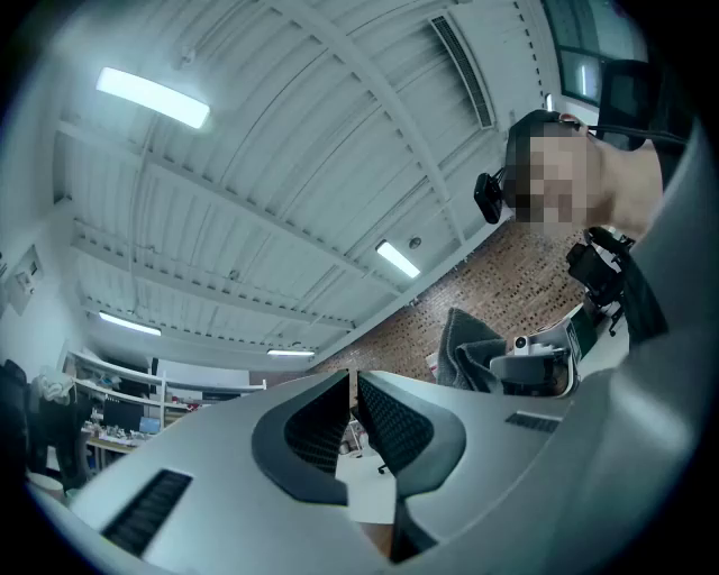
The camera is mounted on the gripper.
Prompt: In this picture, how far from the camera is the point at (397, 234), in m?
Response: around 2.565 m

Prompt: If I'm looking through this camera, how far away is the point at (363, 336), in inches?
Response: around 156.9 in

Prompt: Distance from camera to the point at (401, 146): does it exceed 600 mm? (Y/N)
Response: Y

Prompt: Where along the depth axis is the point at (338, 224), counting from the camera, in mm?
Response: around 2164 mm

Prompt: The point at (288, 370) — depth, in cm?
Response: around 437.9 cm

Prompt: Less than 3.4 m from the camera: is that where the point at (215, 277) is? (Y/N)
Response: Y

